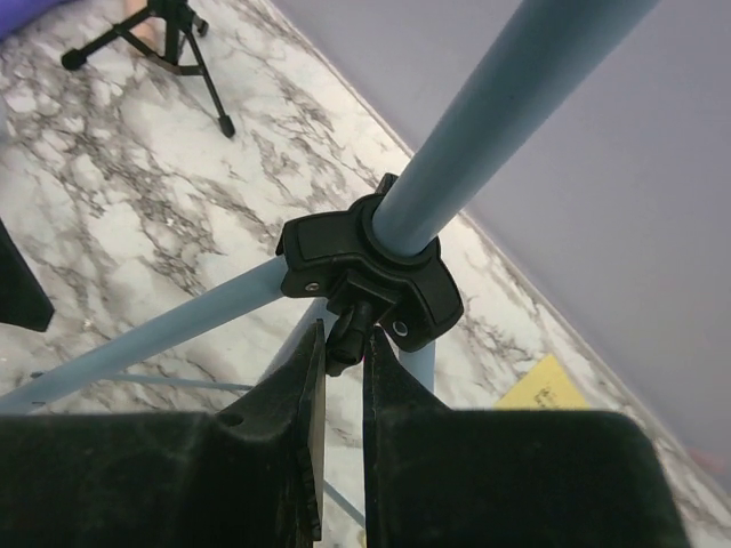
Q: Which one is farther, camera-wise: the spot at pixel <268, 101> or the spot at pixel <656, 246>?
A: the spot at pixel <268, 101>
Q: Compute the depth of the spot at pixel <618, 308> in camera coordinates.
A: 51.3cm
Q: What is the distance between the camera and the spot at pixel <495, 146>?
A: 9.2cm
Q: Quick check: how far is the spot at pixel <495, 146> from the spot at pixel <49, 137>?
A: 44.8cm
